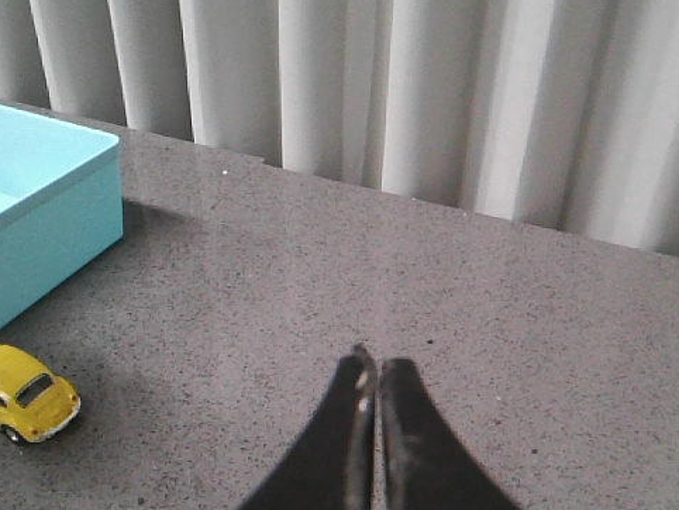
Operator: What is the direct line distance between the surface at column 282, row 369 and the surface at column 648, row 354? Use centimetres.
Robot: 29.5 centimetres.
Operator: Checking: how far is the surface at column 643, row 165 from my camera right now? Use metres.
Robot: 0.643 metres.
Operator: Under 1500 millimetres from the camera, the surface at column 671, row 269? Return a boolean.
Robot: True
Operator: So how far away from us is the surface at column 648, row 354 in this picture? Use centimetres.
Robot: 55.5 centimetres.
